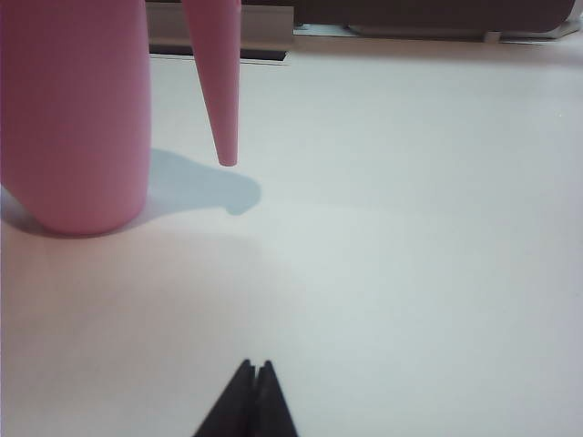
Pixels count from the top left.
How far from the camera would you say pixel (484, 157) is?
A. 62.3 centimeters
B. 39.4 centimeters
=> B. 39.4 centimeters
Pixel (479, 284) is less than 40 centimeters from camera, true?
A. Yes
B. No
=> A. Yes
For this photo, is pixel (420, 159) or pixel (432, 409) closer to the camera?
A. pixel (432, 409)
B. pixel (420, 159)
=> A. pixel (432, 409)
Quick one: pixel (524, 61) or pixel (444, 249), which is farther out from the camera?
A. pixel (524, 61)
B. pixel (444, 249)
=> A. pixel (524, 61)
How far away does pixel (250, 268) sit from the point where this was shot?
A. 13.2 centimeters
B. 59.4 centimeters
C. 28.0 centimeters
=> C. 28.0 centimeters
